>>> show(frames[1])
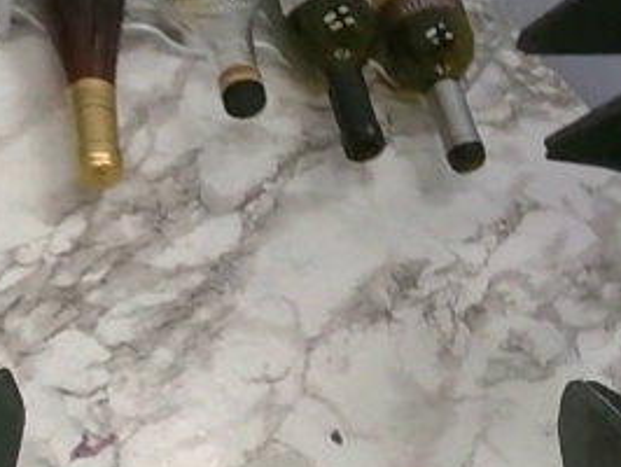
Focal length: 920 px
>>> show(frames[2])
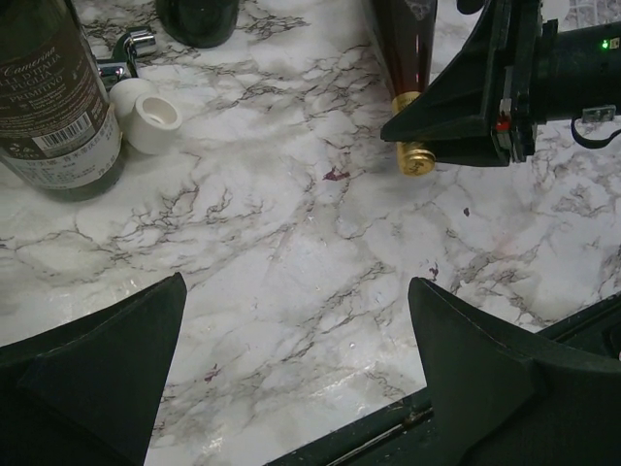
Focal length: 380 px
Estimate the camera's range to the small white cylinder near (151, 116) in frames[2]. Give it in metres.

0.277 m.

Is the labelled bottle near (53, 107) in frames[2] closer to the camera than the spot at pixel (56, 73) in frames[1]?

Yes.

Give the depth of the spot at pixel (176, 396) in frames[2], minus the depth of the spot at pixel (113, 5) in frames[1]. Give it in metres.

-0.327 m.

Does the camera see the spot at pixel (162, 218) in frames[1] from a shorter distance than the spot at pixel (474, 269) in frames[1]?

Yes.

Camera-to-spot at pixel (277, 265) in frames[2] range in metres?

0.324 m.

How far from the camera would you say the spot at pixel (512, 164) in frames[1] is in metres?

0.768 m.

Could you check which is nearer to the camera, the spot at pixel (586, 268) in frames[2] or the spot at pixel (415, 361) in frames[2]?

The spot at pixel (415, 361) in frames[2].

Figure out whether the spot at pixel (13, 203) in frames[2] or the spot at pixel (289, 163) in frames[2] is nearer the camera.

The spot at pixel (13, 203) in frames[2].

